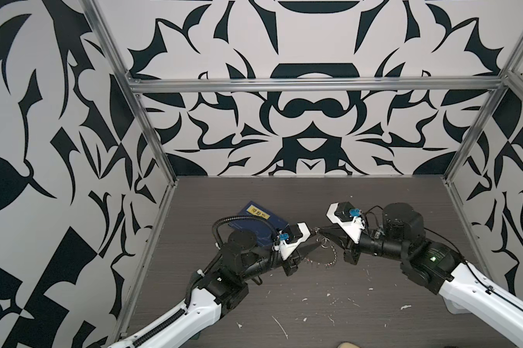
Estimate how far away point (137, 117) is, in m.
1.017
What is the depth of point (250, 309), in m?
0.884
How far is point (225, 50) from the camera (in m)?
0.878
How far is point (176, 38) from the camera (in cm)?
84.5
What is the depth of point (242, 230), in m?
0.584
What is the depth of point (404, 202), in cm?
55.0
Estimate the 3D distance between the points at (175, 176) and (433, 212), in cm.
107.3
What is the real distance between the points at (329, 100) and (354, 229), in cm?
57.1
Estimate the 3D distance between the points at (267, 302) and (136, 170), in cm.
64.7
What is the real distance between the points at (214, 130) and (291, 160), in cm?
32.3
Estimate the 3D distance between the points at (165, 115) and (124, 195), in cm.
31.4
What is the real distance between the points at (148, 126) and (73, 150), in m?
0.346
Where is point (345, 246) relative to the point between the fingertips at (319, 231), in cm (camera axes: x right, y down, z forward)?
5.4, 3.1, -4.1
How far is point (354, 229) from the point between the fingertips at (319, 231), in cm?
9.8
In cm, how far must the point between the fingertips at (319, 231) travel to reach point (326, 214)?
10.6
